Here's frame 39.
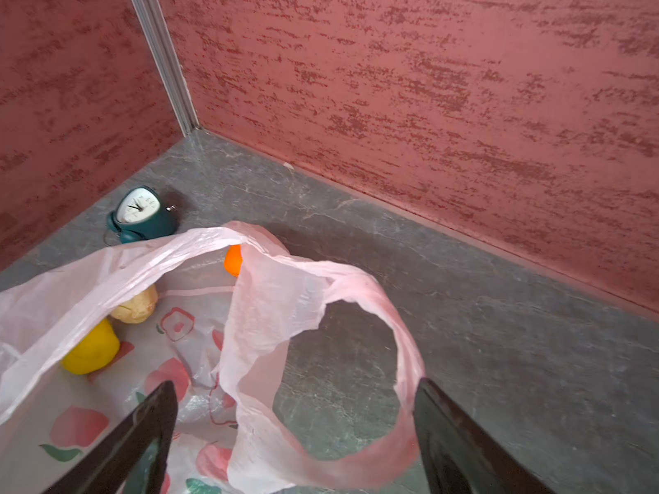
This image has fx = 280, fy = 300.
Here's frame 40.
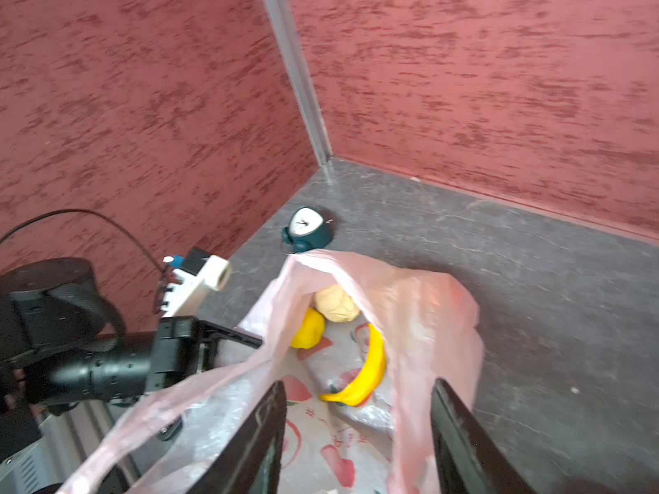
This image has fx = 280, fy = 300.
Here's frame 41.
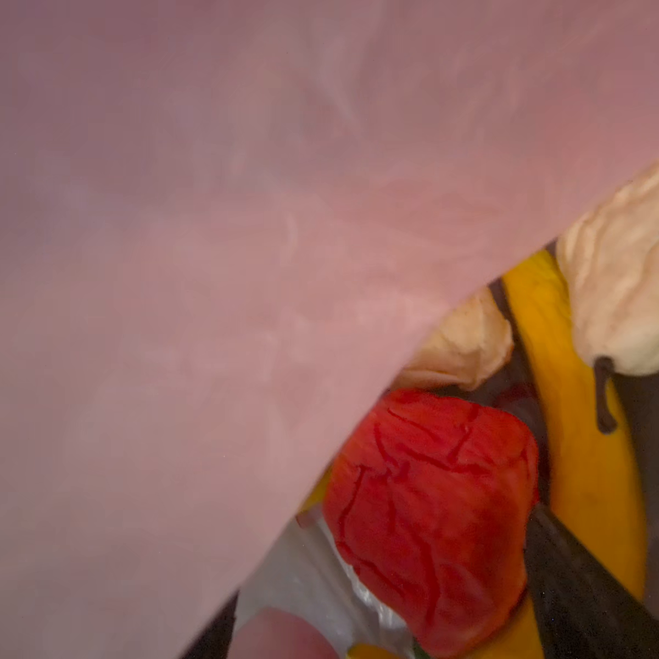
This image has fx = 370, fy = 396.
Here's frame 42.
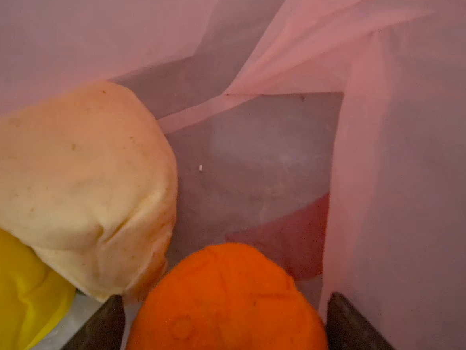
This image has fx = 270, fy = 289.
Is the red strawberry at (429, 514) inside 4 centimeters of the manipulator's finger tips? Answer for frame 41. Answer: yes
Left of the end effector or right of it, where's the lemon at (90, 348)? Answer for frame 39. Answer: left
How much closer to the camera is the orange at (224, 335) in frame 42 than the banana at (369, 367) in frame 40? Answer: 32.5 centimeters
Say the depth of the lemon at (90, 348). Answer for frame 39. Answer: 33.8 centimeters
